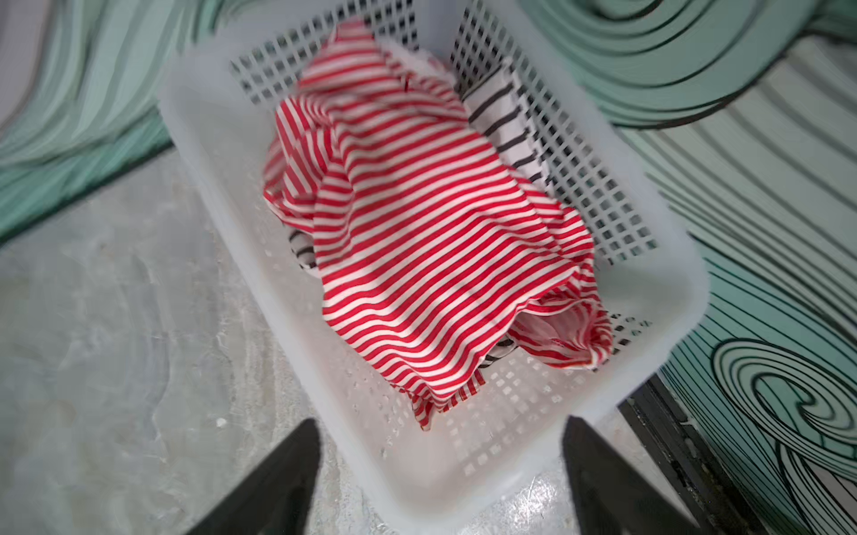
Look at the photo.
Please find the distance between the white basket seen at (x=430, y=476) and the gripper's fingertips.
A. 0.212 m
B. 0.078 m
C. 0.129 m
C
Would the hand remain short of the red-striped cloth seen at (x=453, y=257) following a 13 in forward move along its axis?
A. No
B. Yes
A
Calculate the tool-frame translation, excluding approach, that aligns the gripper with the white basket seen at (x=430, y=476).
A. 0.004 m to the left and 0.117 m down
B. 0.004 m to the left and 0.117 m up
A
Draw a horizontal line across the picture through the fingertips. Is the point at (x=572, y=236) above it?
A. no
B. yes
B
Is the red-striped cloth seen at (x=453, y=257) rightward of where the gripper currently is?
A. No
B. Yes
B
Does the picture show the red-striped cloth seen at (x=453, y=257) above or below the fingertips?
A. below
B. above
B
